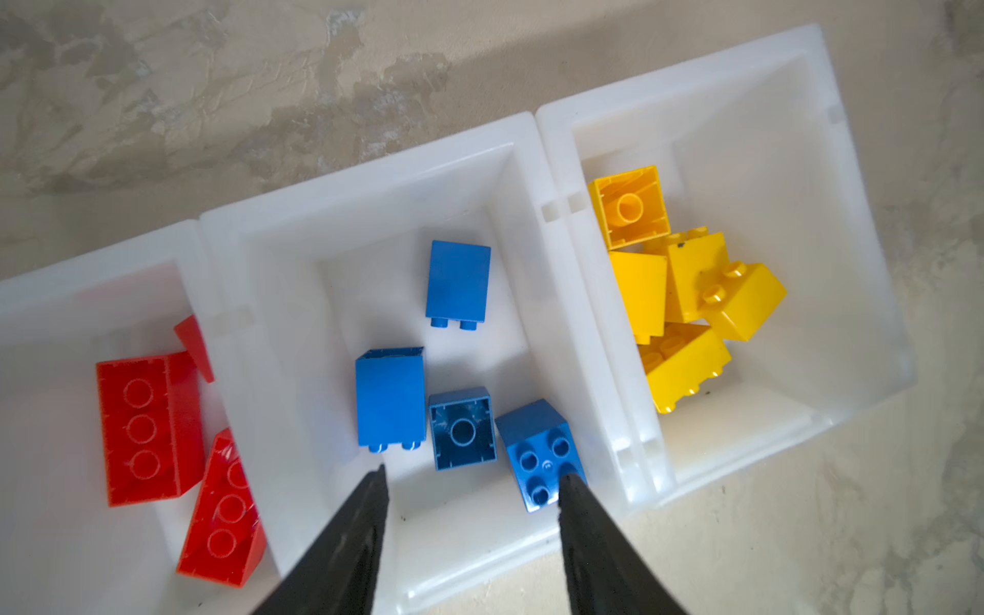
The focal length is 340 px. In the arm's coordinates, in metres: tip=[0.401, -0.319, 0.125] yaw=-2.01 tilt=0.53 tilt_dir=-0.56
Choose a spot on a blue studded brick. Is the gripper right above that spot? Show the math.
Blue studded brick: pixel (537, 452)
Going straight down, the gripper lands at: (461, 415)
Error right in the image ≈ 0.035 m
Error up in the image ≈ -0.012 m
Image right, in the arm's axes = (cos(yaw), sin(yaw)) = (cos(-2.01), sin(-2.01)) = (-0.425, -0.905)
Image up, in the arm's axes = (-sin(yaw), cos(yaw)) = (0.905, -0.425)
Move = error right * image right + error up * image up = 0.035 * (-0.425, -0.905) + (-0.012) * (0.905, -0.425) = (-0.026, -0.027) m
New position = tip + move = (0.401, -0.319) + (-0.026, -0.027) = (0.375, -0.346) m
Distance to move = sqrt((-0.026)^2 + (-0.027)^2) = 0.037 m
Lined up (within 0.02 m)? 0.037 >= 0.02, so no
